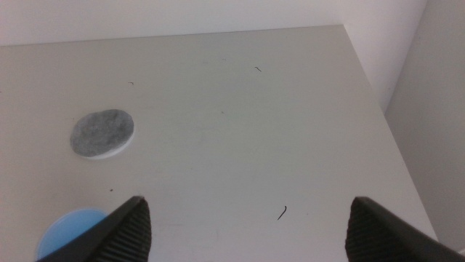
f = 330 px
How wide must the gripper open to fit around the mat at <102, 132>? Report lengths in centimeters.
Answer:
9.1 cm
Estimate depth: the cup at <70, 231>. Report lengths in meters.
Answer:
0.297 m
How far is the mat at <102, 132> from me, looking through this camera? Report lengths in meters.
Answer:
0.463 m
